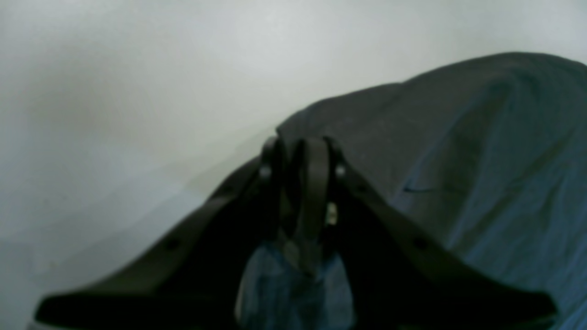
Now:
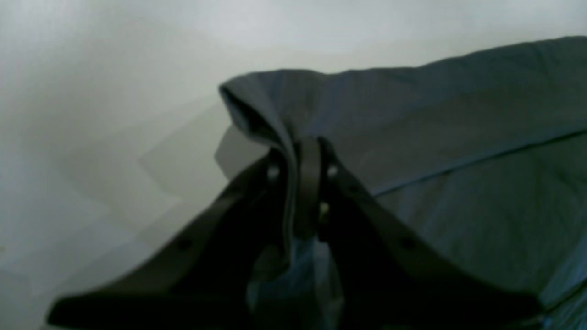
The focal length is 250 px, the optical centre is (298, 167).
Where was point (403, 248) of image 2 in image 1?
on the gripper
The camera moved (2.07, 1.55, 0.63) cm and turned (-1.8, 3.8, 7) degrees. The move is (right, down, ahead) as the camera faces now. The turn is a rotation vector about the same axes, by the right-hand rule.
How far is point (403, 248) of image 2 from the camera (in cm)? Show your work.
Same point in image 1: it moves with the camera, so can't triangulate
Estimated depth ≈ 6.3 cm
